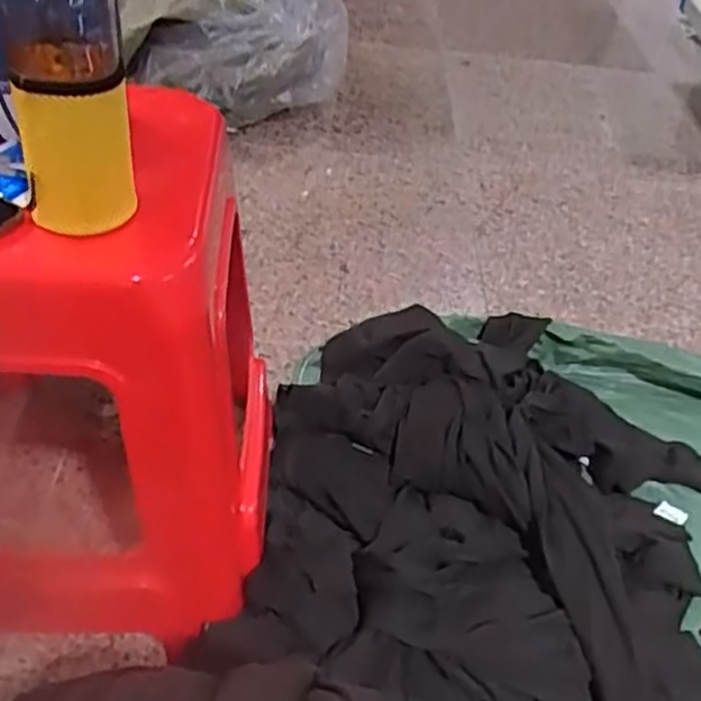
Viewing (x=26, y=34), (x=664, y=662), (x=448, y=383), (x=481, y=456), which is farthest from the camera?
(x=448, y=383)

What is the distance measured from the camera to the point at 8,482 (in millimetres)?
976

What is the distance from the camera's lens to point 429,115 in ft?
5.421

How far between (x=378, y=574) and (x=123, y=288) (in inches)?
16.84

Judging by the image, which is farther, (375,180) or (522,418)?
(375,180)

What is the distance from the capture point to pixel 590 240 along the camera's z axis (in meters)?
1.465

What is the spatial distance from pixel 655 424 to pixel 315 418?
0.505m

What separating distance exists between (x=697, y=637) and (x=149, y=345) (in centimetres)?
72.2

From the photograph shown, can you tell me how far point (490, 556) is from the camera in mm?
910

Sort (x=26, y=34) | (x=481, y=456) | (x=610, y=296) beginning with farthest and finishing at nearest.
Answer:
(x=610, y=296) → (x=481, y=456) → (x=26, y=34)

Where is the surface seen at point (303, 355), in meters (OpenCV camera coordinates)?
(-0.067, 0.007, 1.152)

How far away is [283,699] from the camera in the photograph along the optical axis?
0.456 meters

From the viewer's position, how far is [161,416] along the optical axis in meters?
0.604

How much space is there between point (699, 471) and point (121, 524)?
0.760 metres

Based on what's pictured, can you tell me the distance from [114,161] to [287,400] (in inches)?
21.15

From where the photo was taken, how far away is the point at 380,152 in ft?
5.038

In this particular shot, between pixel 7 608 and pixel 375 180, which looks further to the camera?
pixel 375 180

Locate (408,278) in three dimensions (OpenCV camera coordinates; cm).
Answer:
(9.6, -12.0, 130.6)

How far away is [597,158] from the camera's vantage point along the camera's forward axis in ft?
5.354

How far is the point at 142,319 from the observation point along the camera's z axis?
0.571m

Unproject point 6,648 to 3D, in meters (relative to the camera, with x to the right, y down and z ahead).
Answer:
(-0.355, 0.307, 0.835)

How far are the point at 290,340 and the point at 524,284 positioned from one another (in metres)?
0.427

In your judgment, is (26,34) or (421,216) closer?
(26,34)
